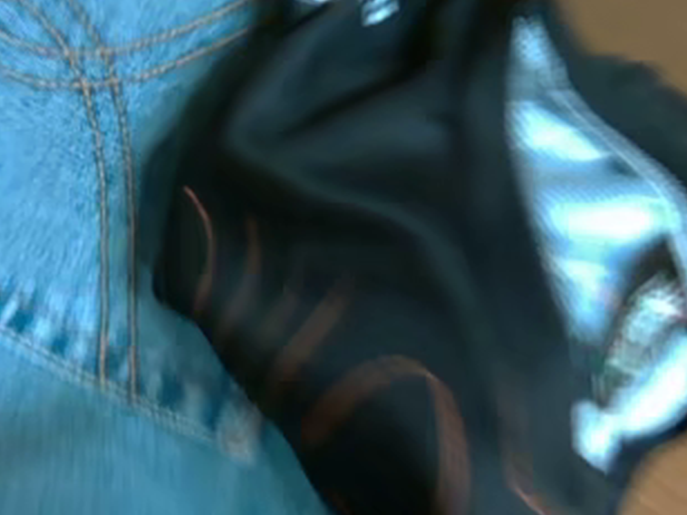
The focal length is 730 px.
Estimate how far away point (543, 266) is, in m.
0.19
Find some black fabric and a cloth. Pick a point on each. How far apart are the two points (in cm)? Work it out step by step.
Black fabric: pixel (353, 270), depth ≈ 17.5 cm
Cloth: pixel (478, 237), depth ≈ 18.4 cm
Difference across the image ≈ 3.2 cm
Depth difference = 18.4 - 17.5 = 0.9 cm
Total distance = √(difference across the image² + depth difference²) = √(3.2² + 0.9²) = 3.3 cm
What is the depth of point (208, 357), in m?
0.18
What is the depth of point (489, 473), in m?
0.18
